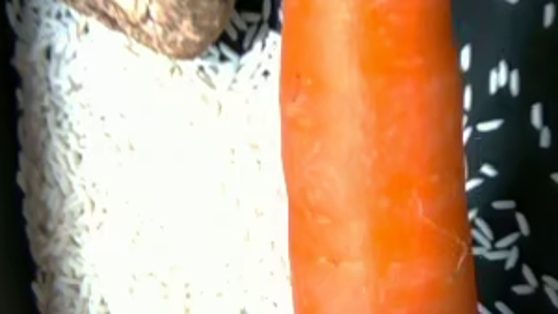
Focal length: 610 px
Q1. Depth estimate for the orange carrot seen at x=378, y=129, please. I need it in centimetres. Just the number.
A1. 7.4

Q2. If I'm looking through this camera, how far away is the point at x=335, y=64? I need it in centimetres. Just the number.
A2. 7.5

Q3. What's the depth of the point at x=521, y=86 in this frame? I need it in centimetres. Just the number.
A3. 14.2

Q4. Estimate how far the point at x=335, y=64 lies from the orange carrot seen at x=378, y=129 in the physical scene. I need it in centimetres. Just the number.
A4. 1.0

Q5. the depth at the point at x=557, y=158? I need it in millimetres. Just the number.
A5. 141

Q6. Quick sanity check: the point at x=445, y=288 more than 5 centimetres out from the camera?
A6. yep

